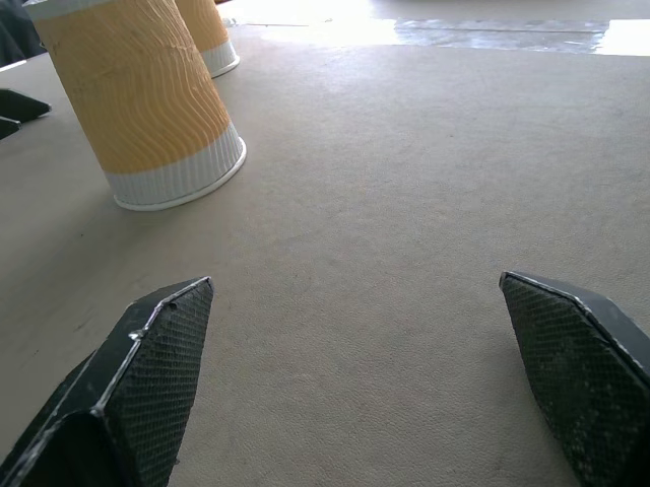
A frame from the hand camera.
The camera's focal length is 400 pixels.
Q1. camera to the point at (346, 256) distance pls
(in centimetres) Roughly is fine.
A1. roughly 14 centimeters

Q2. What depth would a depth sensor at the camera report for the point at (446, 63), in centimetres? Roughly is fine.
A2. roughly 26 centimeters

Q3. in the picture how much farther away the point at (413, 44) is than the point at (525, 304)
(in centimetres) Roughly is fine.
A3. roughly 21 centimeters

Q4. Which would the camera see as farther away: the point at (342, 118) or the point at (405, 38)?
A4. the point at (405, 38)

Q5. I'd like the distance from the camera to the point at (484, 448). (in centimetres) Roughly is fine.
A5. roughly 9 centimeters

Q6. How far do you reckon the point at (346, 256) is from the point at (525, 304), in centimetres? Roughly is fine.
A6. roughly 7 centimeters

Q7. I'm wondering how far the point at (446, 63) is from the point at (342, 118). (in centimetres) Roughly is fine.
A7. roughly 9 centimeters

